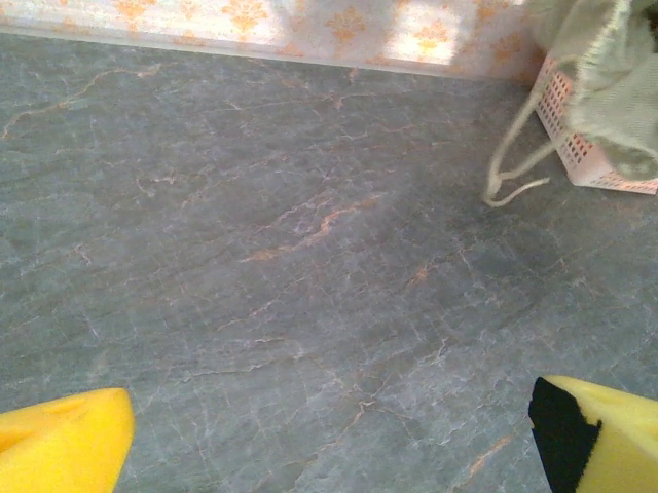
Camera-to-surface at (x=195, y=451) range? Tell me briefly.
28.9 cm or so.

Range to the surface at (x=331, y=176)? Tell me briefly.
About 46.5 cm.

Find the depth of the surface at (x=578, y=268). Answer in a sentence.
I'd estimate 48.5 cm.

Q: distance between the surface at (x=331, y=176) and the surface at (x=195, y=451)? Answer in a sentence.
They're about 30.6 cm apart.

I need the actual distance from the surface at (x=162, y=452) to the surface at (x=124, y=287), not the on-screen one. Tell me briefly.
13.5 cm or so.

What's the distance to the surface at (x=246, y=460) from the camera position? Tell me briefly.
29.4 cm, roughly.

